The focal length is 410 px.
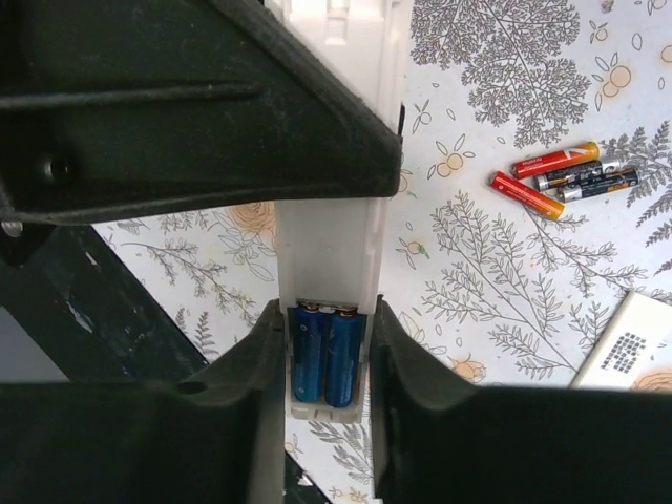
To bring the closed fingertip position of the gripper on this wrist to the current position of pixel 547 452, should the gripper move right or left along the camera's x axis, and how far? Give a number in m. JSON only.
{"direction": "right", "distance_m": 0.017}

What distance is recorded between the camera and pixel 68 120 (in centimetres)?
8.2

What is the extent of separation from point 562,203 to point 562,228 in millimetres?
16

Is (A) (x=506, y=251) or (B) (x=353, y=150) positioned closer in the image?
(B) (x=353, y=150)

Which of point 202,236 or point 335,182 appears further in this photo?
point 202,236

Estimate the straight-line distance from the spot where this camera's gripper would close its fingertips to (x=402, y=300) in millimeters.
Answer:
133

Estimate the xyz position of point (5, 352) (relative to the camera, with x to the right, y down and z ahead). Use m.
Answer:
(-0.296, 0.086, 0.365)

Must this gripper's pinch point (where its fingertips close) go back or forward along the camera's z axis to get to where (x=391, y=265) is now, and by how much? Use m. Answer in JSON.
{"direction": "forward", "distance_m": 0.121}

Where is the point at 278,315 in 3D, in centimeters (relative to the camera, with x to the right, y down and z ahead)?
(-1.7, 1.7, 12.1)

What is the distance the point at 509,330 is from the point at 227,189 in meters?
0.228

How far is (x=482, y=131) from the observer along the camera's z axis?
0.793 ft

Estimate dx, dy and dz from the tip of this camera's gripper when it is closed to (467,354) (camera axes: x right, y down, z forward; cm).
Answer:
(8.8, 4.5, 12.2)

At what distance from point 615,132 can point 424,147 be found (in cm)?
10.4

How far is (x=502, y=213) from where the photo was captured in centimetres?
24.9

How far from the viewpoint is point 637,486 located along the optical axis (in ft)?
0.096

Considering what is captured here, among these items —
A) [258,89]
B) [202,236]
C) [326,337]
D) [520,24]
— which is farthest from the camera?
[202,236]

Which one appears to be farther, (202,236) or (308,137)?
(202,236)

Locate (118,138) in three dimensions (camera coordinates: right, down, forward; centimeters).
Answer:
(-4.5, -2.4, 8.4)

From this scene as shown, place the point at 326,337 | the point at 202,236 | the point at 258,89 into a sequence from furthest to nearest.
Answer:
the point at 202,236 > the point at 326,337 > the point at 258,89

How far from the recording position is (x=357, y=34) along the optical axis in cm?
8.1

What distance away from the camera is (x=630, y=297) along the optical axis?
239 mm

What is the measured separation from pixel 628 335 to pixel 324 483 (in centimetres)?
23.6

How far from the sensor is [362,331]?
0.110 metres

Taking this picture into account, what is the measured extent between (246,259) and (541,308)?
0.647ft

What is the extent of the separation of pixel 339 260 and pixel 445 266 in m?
0.167

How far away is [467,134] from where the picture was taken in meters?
0.244

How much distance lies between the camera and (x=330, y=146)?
0.282 ft
